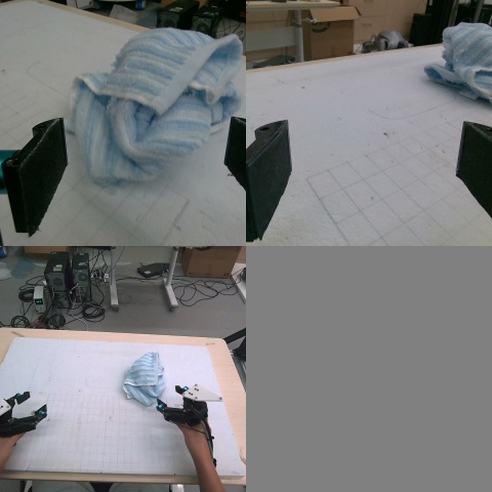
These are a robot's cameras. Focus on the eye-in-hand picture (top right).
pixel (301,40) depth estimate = 189.7 cm.
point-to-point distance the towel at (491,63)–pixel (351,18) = 225.0 cm.
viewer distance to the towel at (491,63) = 34.0 cm.
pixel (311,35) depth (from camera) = 224.1 cm.
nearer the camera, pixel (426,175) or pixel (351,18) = Pixel (426,175).
